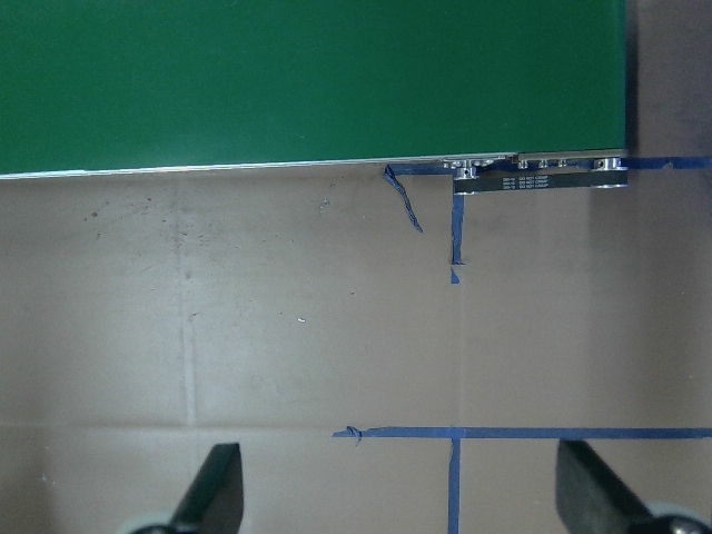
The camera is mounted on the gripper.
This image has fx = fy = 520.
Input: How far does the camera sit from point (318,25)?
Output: ~15.0 inches
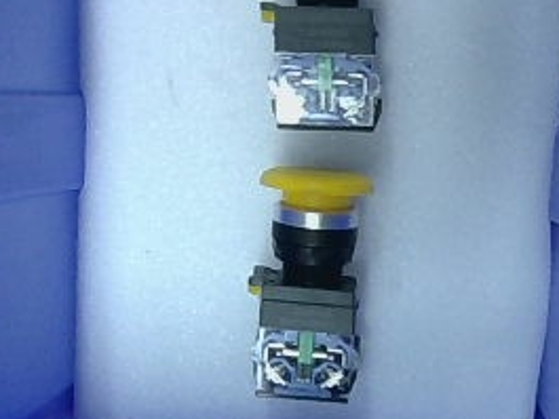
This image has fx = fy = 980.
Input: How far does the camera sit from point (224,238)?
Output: ~14.3 inches
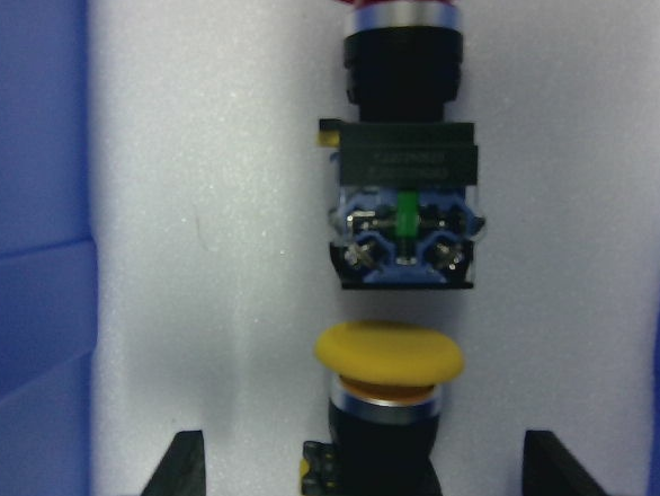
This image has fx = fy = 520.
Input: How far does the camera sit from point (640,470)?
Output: ~6.4 inches
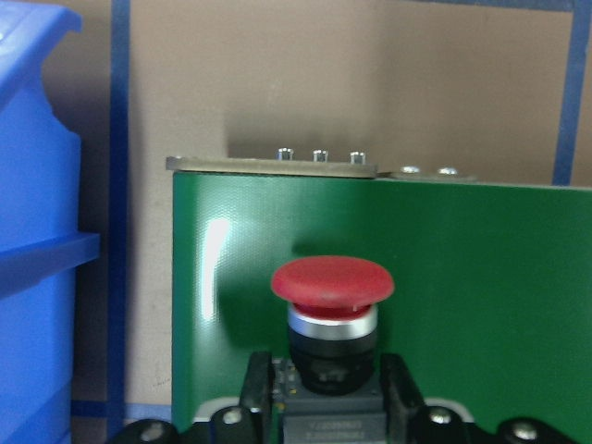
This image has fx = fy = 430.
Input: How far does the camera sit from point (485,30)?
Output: ~8.8 inches
